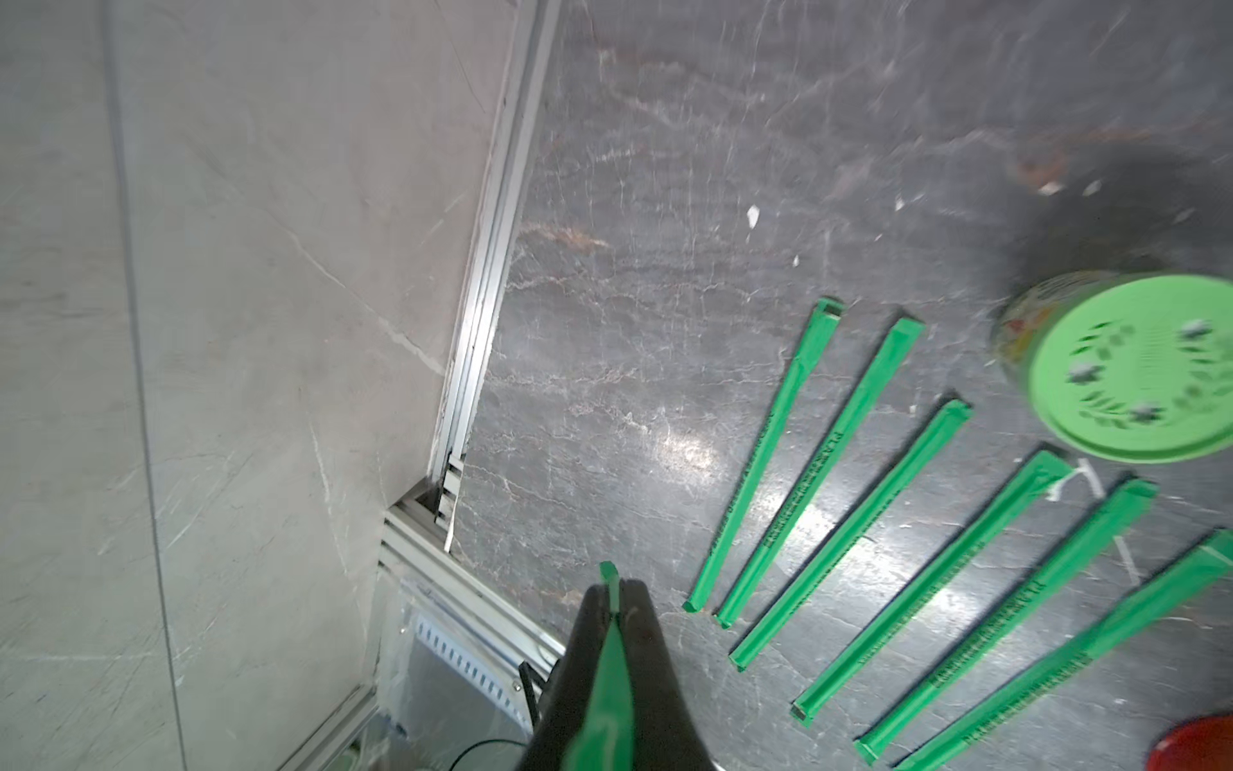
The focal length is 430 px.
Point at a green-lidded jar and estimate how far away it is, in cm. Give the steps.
Pixel: (1115, 349)
Edges: (1113, 272), (1113, 459)
Apparent span = 459 - 272 = 187 px
Actual span ≈ 6.8 cm
Depth = focal length · actual span / apparent span = 430 · 6.8 / 187 = 15.6 cm
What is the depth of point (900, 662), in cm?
27.5
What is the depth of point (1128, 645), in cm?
22.5
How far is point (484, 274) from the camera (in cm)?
35.9
